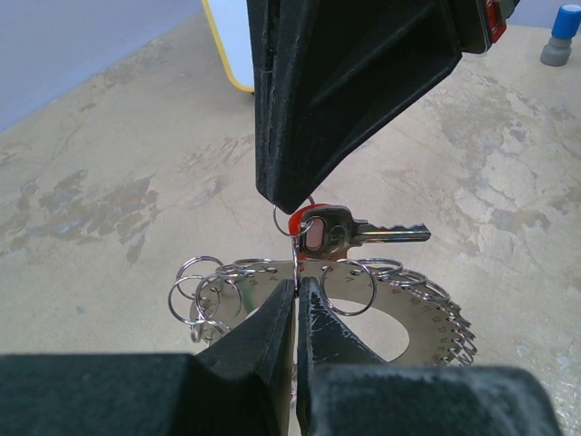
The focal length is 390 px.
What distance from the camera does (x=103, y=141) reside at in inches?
19.39

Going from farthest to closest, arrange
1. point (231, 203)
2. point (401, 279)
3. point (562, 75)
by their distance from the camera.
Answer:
1. point (562, 75)
2. point (231, 203)
3. point (401, 279)

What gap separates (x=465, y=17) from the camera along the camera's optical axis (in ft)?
0.38

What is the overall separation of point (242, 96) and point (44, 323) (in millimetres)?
340

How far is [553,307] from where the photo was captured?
263 mm

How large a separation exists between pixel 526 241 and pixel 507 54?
33.2 cm

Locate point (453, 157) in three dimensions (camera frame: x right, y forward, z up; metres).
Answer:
(0.165, 0.383, 0.061)

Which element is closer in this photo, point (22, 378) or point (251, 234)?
point (22, 378)

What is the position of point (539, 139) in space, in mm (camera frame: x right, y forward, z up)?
(257, 383, 81)

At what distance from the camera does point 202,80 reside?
1.856 ft

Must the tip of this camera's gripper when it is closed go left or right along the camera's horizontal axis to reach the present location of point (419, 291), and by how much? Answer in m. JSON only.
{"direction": "right", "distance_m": 0.050}

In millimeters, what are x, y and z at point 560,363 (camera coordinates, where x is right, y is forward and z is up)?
(175, 237, -95)

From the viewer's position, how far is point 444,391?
30 millimetres

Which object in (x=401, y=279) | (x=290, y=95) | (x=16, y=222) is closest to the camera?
(x=290, y=95)

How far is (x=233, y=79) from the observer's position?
0.46 m

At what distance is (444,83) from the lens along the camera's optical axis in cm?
47.8

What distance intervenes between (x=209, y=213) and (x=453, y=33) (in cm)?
29.5

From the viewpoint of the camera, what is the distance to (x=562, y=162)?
35.7 centimetres

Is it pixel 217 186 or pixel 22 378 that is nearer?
pixel 22 378

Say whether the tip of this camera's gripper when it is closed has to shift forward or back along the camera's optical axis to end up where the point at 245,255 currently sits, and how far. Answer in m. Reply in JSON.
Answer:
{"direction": "forward", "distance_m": 0.190}

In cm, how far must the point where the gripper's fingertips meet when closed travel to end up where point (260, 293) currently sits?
2.4

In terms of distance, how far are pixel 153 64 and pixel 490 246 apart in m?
0.56

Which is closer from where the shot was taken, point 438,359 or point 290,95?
point 290,95

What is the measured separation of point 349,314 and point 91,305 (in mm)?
209

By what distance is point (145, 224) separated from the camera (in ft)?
1.25

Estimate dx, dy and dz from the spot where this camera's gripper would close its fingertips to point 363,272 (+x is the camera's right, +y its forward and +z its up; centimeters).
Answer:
(2.6, 0.9, 0.4)

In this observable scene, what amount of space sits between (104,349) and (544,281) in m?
0.33
